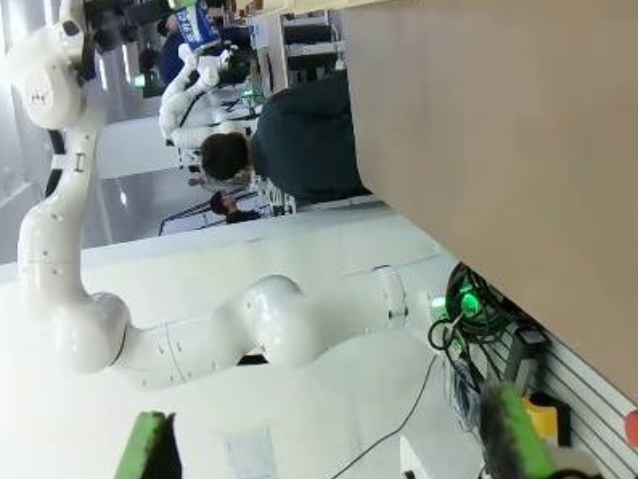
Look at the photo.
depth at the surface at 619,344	41.9 centimeters.
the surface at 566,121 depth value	44.5 centimeters.
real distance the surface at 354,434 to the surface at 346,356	38.8 centimeters.
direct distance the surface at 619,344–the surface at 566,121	18.9 centimeters.
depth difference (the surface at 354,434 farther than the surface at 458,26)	169.3 centimeters.
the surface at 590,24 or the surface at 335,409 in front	The surface at 590,24.
